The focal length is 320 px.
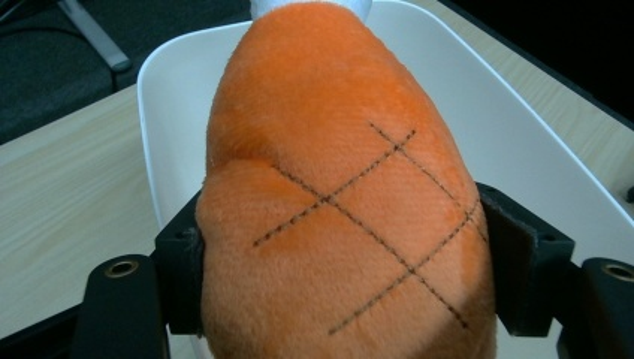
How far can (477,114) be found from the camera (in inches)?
8.15

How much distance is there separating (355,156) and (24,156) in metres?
0.35

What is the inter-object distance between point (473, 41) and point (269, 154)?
472 mm

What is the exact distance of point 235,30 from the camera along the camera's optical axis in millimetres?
185

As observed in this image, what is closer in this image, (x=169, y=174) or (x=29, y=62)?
(x=169, y=174)

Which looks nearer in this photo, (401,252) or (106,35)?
(401,252)

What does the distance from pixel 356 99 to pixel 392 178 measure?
0.02 m

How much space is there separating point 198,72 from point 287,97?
0.15 meters

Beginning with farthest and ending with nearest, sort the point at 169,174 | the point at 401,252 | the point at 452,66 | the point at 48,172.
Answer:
the point at 48,172
the point at 452,66
the point at 169,174
the point at 401,252

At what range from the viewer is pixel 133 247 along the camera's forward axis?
0.26m

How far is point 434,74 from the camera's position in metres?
0.22

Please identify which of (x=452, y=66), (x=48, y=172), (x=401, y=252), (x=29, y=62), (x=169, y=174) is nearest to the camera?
(x=401, y=252)

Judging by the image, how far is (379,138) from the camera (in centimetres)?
6.6

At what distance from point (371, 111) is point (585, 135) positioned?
0.44 meters

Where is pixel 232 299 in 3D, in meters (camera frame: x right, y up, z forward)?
(-0.016, -0.023, 0.061)

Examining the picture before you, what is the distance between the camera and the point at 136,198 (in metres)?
0.28

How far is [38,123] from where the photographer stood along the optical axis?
1.07m

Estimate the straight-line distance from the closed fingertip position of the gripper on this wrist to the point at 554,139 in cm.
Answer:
13.1

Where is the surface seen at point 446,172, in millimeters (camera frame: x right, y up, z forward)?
(27, 1, 68)

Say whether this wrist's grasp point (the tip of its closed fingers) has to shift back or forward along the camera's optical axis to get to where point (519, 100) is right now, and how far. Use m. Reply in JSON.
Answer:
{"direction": "forward", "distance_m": 0.066}

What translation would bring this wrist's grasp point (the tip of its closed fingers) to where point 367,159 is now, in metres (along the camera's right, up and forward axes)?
(0.000, 0.011, -0.048)

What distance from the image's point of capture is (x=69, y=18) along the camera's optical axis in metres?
1.30

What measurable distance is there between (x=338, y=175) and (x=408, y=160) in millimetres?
15

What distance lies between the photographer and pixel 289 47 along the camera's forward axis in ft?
0.24

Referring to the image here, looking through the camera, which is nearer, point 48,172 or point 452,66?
point 452,66

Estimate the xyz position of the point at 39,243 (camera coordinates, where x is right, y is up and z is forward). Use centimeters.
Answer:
(-21.8, -5.1, 25.3)

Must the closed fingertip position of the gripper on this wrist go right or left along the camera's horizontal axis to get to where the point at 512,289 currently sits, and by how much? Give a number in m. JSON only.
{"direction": "right", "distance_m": 0.033}
